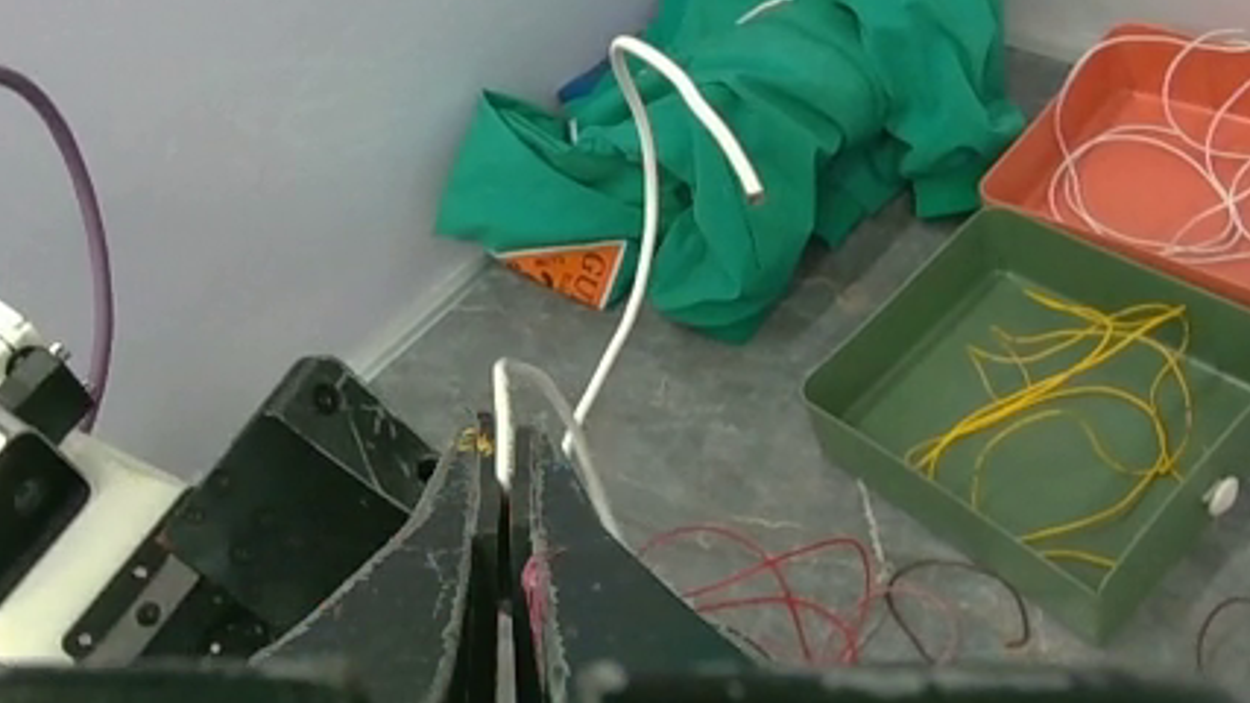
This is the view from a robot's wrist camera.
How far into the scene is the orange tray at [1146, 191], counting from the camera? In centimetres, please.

around 73.4 cm

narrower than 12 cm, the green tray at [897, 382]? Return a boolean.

false

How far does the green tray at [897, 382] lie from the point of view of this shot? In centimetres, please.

around 70.8 cm

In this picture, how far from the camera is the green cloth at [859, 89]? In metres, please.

around 0.736 m

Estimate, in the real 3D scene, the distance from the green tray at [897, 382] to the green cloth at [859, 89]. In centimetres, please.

around 18.9 cm

